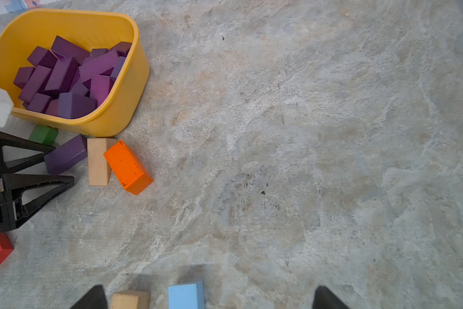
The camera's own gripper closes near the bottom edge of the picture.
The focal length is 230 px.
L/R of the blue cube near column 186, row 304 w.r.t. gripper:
left
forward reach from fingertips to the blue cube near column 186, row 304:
3.6 in
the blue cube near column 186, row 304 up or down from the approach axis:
down
